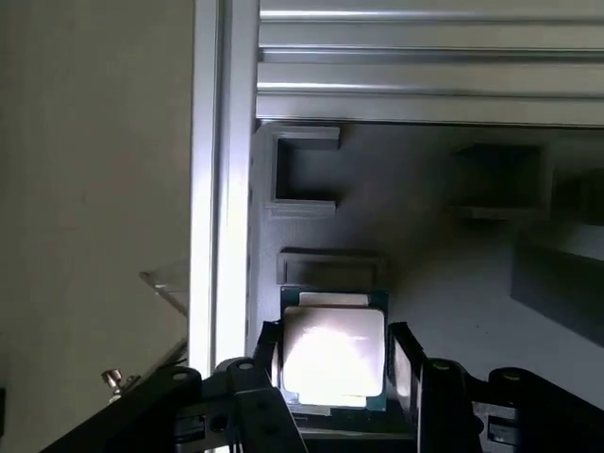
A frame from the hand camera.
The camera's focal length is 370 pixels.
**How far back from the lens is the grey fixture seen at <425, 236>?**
The z-distance from the camera to the grey fixture seen at <425, 236> is 0.196m.

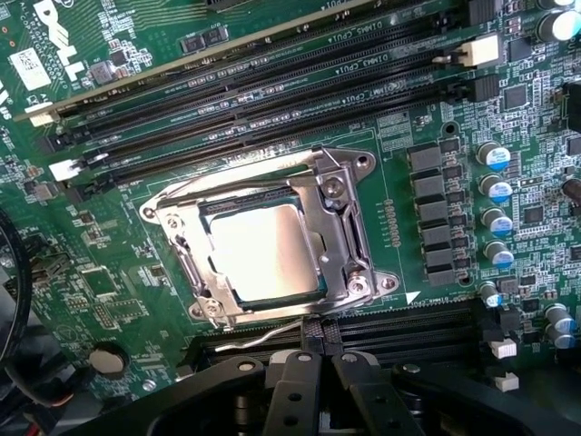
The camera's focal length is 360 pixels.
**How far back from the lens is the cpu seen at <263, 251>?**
The z-distance from the camera to the cpu seen at <263, 251> is 0.151m.

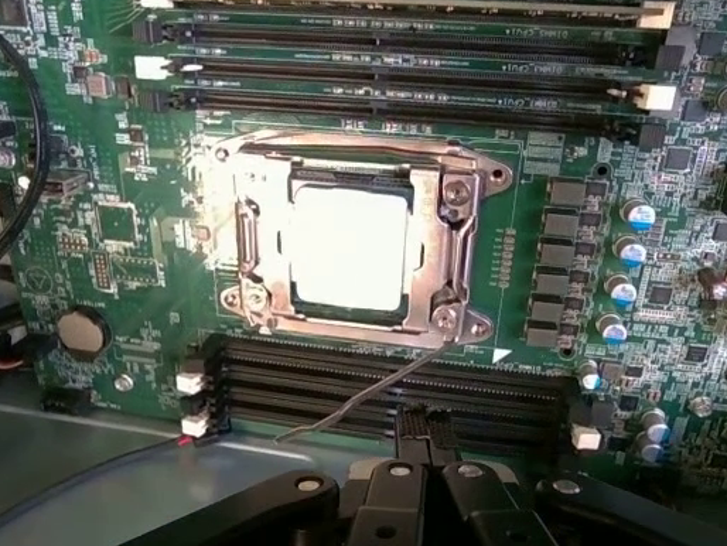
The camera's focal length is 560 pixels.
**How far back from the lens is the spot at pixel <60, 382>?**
The z-distance from the camera to the spot at pixel <60, 382> is 0.253m.

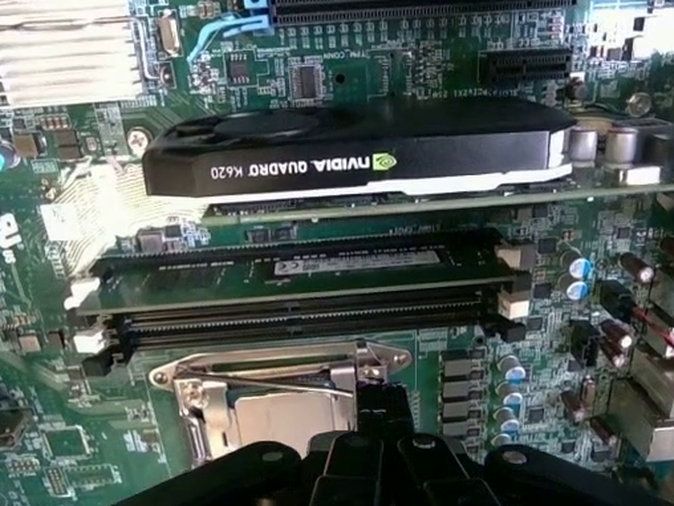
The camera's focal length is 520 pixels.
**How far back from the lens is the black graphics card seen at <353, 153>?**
The z-distance from the camera to the black graphics card seen at <353, 153> is 0.103m.

